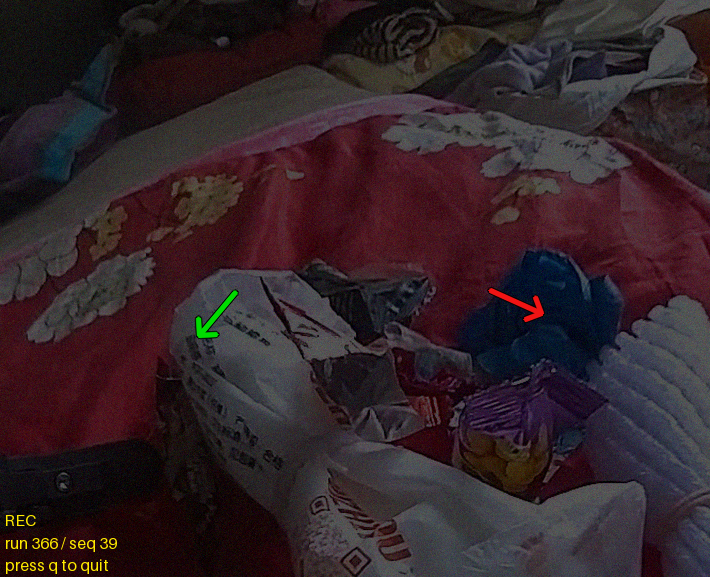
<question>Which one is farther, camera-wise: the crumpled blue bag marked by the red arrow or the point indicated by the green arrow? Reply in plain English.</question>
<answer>The crumpled blue bag marked by the red arrow is more distant.</answer>
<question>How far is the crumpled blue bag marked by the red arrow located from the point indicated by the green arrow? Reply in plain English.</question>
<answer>Roughly 0.116m in a straight line.</answer>
